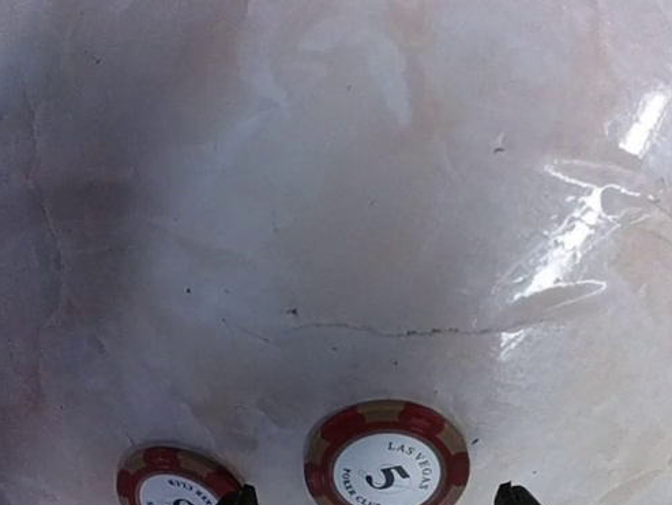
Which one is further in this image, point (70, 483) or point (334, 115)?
point (70, 483)

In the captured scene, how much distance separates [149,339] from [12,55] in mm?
78

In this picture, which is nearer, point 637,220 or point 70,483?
point 637,220

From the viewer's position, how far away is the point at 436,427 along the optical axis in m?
0.104

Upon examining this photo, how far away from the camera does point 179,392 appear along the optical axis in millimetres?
108

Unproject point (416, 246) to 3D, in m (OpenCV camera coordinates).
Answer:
(0.016, -0.001, 0.096)

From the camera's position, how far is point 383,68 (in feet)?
0.291

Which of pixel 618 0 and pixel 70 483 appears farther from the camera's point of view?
pixel 70 483

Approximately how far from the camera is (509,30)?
85mm

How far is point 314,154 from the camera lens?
0.094m

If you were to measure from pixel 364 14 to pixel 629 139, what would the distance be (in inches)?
2.38

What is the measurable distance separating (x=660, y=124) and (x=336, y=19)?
7.2 cm

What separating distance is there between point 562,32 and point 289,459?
0.114m

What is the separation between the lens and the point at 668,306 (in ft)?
0.307

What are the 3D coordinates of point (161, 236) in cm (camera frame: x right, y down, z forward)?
(-3.8, -0.4, 10.0)

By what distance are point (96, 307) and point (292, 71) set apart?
0.070 metres

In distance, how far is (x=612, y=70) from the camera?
0.276ft

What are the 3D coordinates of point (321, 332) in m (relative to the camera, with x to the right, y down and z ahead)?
(-0.003, 0.017, 0.102)

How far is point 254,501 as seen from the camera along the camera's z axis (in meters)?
0.093

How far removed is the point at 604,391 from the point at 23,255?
0.481ft

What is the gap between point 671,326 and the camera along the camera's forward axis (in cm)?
9.5
